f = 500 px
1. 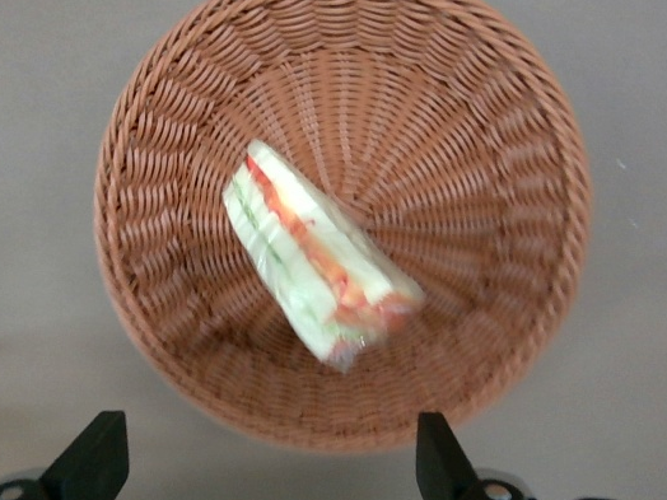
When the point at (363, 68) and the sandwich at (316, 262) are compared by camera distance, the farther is the point at (363, 68).
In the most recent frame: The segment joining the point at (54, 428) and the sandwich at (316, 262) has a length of two hundred eighty-three millimetres.
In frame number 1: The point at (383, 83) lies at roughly three hundred sixteen millimetres from the camera.
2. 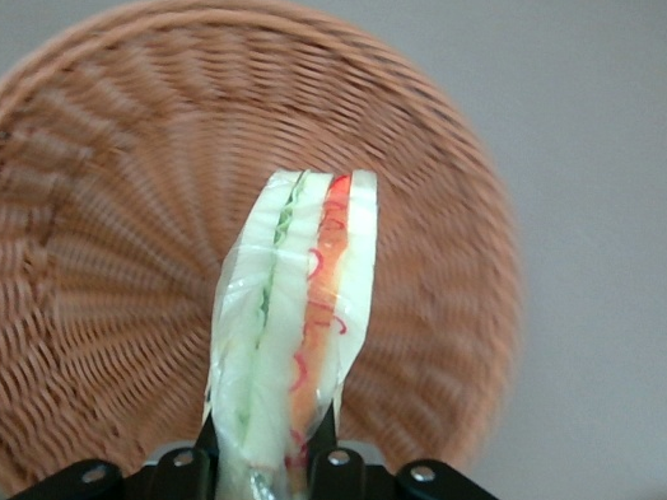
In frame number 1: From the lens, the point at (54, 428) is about three hundred seventy-four millimetres away.
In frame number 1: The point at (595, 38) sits three hundred twenty-seven millimetres from the camera.
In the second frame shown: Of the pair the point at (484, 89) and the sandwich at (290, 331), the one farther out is the point at (484, 89).
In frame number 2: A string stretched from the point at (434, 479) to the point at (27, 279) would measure two hundred fifty-one millimetres.
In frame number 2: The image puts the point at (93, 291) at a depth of two hundred seventy-four millimetres.
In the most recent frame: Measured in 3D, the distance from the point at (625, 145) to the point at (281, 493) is two hundred eighty-two millimetres.
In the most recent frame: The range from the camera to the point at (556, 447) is three hundred eleven millimetres.
